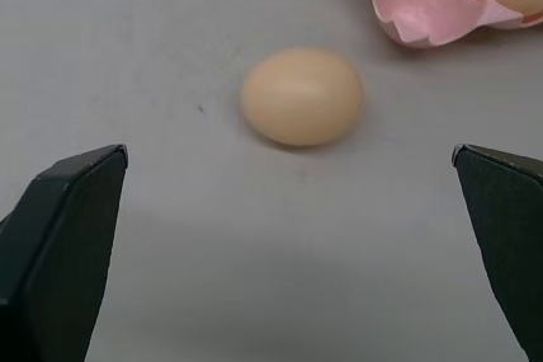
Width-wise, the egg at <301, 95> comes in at 4.7 cm.
